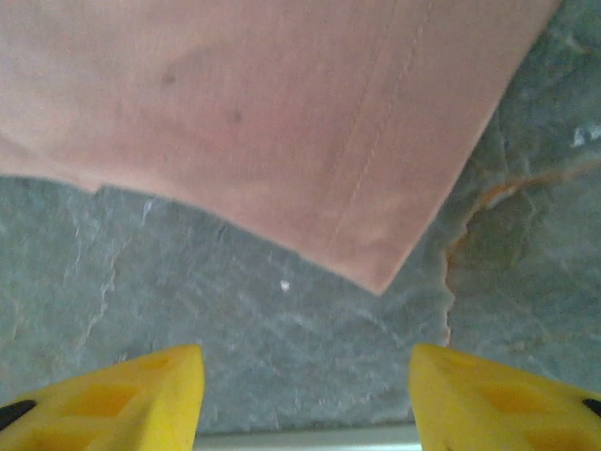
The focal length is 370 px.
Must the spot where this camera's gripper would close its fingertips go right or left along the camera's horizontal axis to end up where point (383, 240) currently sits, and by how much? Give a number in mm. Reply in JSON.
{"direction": "right", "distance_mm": 21}

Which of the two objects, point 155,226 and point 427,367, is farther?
point 155,226

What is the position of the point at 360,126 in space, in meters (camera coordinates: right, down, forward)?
(0.013, -0.023, 0.088)

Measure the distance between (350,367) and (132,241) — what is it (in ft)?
0.322

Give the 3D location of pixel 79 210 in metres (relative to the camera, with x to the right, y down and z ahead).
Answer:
(-0.090, -0.005, 0.146)

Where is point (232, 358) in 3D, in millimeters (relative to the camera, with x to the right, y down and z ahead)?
(-32, 61, 165)

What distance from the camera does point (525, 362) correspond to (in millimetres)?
109

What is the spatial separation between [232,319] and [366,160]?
91mm

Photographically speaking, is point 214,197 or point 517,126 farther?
point 214,197

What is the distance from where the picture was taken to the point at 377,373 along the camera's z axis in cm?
13.6

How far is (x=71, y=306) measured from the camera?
193 millimetres

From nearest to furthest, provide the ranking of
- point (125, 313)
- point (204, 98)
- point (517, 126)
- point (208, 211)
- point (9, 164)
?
1. point (517, 126)
2. point (204, 98)
3. point (208, 211)
4. point (9, 164)
5. point (125, 313)

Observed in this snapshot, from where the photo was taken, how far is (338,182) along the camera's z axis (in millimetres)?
98

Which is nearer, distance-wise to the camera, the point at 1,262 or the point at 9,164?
the point at 9,164

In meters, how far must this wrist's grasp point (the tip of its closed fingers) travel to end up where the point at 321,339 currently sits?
0.044

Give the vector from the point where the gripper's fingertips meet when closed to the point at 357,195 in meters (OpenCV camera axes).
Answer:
(0.014, -0.042, 0.004)

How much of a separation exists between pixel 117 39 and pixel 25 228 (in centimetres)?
11.6

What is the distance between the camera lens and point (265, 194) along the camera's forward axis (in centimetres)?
10.8

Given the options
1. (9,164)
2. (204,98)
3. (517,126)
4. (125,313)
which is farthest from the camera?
(125,313)

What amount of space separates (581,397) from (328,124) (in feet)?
0.246

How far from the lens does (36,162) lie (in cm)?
13.8

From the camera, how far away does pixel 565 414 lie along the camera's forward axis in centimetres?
6.0

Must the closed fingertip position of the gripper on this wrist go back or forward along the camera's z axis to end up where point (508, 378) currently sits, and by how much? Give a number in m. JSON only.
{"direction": "back", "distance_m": 0.022}

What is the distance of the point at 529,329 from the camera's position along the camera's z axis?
10.3cm

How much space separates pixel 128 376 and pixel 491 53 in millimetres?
96

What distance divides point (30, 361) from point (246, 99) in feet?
0.921

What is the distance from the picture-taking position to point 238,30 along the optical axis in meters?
0.086
